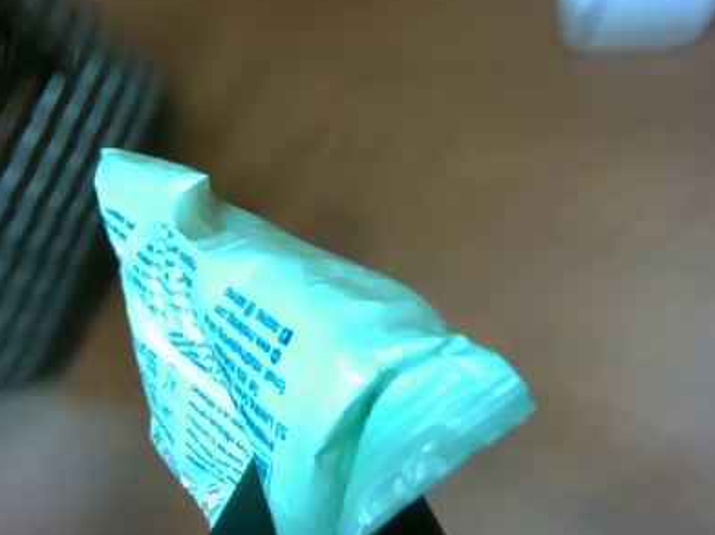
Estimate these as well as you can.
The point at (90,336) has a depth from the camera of 57.8 cm.
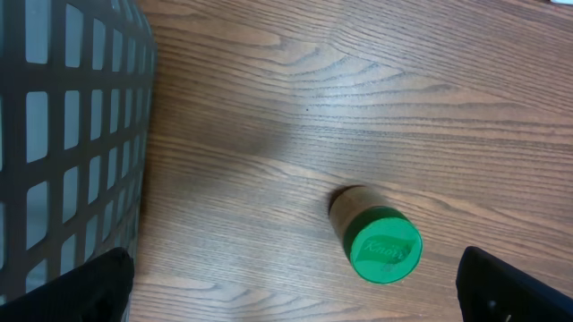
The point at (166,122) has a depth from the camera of 29.4 cm.
